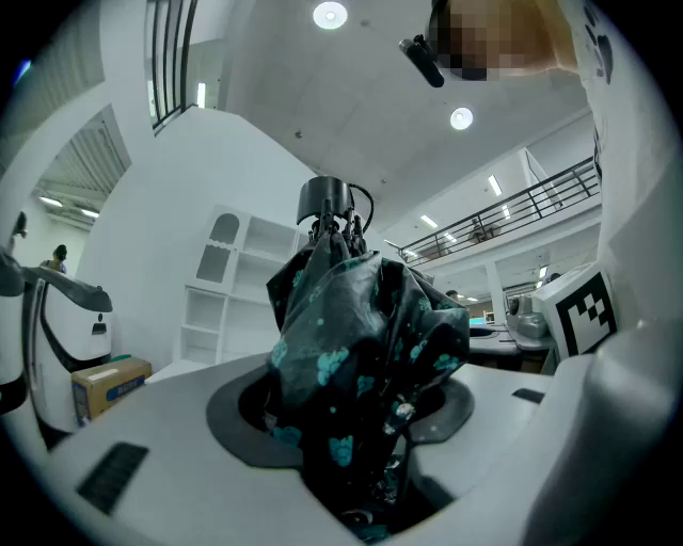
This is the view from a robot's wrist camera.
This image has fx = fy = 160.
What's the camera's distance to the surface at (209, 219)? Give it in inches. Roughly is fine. 39
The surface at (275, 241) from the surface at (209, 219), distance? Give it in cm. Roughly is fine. 63
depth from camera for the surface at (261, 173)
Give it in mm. 1571
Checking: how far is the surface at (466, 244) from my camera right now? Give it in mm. 3450
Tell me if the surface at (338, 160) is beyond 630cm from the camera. no
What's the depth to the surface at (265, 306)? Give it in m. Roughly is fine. 1.33
